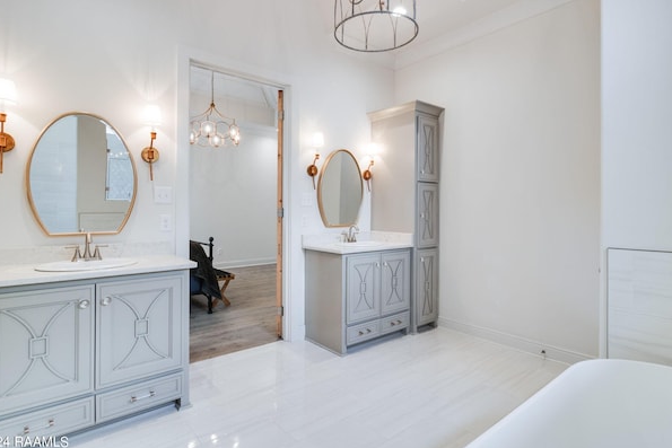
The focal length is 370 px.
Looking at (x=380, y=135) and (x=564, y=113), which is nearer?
(x=564, y=113)

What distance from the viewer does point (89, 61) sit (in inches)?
92.9

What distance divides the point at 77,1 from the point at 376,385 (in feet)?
10.5

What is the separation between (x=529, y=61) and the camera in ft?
10.4

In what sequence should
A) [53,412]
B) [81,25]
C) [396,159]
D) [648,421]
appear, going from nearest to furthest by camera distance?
[648,421] → [53,412] → [81,25] → [396,159]

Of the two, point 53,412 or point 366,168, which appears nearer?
point 53,412

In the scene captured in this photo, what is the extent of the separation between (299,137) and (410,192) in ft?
3.95

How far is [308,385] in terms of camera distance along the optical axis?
258 cm

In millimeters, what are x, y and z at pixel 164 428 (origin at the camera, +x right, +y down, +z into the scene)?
(-961, 1143, 2046)

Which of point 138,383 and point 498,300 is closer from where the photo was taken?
point 138,383

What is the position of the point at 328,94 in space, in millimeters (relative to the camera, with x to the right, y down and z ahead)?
(-80, -1297, 3669)

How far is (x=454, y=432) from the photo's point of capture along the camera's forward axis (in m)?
2.04

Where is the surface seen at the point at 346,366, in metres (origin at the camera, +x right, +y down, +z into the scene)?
(0.08, 1.12, 2.91)

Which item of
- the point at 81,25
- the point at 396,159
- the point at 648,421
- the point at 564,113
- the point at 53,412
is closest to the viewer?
the point at 648,421

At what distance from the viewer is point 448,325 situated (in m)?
3.80

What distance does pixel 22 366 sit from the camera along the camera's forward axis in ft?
5.71

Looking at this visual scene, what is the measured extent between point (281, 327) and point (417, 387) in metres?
1.44

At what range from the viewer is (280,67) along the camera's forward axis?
332 cm

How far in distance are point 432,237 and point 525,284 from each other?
950 mm

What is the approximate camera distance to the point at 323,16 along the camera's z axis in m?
3.61

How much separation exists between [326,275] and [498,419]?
1.64m

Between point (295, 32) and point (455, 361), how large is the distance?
322cm

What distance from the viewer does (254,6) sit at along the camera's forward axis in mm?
3156
